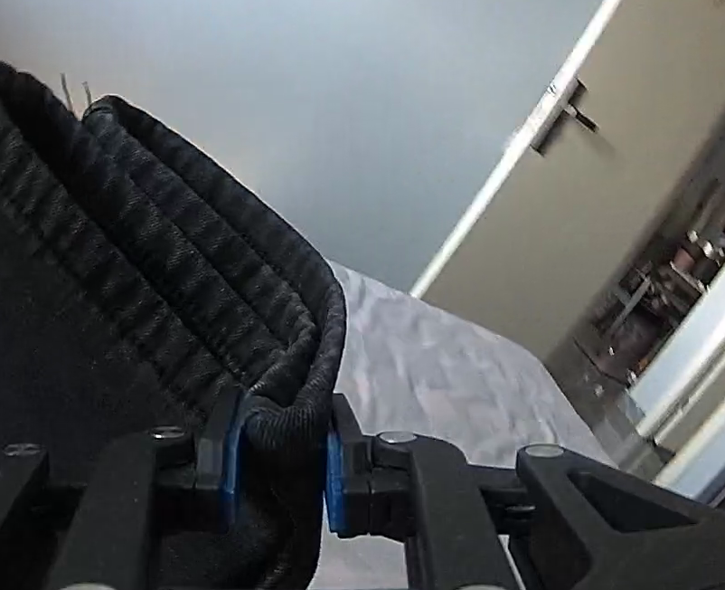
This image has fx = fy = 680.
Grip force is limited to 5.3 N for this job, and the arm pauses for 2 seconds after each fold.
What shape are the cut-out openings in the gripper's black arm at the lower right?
The clear cut-out in that arm is roughly triangular.

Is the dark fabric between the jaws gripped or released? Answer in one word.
Gripped

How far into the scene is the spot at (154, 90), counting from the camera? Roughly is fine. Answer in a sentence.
It's roughly 1.7 m from the lens.

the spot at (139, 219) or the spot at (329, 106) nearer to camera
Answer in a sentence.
The nearer one is the spot at (139, 219).

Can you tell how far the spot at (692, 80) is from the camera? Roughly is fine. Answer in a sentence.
The camera is 2.0 m from the spot at (692, 80).

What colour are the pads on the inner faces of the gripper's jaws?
The pads are blue.

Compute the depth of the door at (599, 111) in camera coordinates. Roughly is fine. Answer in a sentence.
The door at (599, 111) sits about 2.0 m away.

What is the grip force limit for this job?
The grip force limit is 5.3 N.

